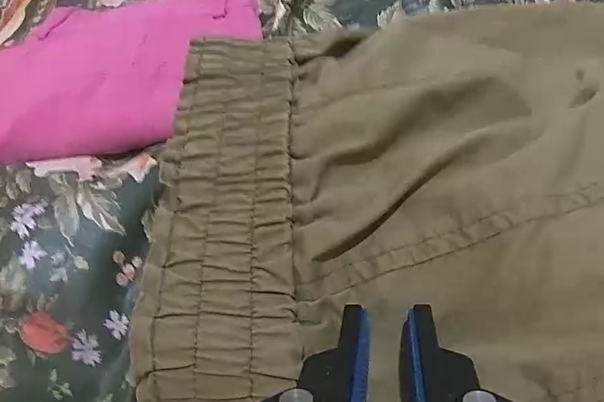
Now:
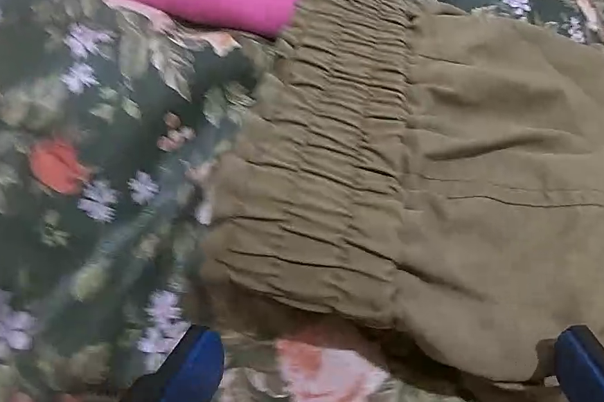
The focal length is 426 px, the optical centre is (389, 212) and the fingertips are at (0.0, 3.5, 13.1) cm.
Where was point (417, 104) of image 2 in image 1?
[306, 185]
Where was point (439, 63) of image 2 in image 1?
[332, 107]
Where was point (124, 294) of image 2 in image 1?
out of view
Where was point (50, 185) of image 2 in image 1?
[43, 350]
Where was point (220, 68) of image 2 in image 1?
[144, 193]
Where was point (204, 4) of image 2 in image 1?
[119, 134]
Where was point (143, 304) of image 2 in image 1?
out of view
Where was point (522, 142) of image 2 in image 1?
[440, 169]
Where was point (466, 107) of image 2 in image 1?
[366, 157]
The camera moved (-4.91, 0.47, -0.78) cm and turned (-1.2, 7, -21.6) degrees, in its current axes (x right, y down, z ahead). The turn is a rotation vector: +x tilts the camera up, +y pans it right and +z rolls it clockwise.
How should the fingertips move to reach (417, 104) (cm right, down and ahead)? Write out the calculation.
In image 1: (306, 185)
Lens distortion: small
Corrected for the turn = (306, 185) rotated by (1.2, -7, 21.6) degrees = (270, 136)
Parallax in x = 270 - 417 = -147 px
Pixels from centre = 270 - 389 = -119 px
Depth = (focal length * move right - pixels from centre * move ahead) / parallax = (426 * (-4.91) - (-119) * (-0.78)) / (-147) = (-2091.66 - 92.82) / (-147) = -2184.48 / (-147) = 14.9 cm
Right of the camera = (x - centre x) * depth / focal length = (417 - 389) * 14.9 / 426 = 1.0 cm
Down from the camera = (y - centre y) * depth / focal length = (104 - 212) * 14.9 / 426 = -3.8 cm
Offset = (right, down, depth) - fingertips = (1.0, -3.8, 14.9) - (0.0, 3.5, 13.1) = (1.0, -7.3, 1.8) cm
Between the fingers? no
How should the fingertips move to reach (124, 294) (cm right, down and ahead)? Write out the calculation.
In image 1: out of view, so can't triangulate
Estimated depth ~ 12.2 cm
Right of the camera ~ -9.0 cm
Down from the camera ~ 2.8 cm
Offset = (right, down, depth) - fingertips = (-9.0, 2.8, 12.2) - (0.0, 3.5, 13.1) = (-9.0, -0.7, -0.9) cm
Between the fingers? no
